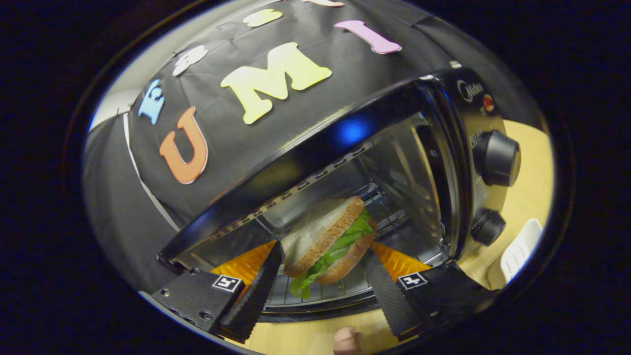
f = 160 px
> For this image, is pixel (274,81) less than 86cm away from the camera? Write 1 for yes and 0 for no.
1
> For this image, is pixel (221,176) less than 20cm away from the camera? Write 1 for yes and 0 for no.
0
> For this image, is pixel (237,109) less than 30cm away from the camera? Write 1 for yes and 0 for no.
0
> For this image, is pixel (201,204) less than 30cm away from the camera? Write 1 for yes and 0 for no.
0
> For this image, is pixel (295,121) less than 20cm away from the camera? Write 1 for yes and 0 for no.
0
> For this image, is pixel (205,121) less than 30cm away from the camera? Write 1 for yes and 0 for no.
0
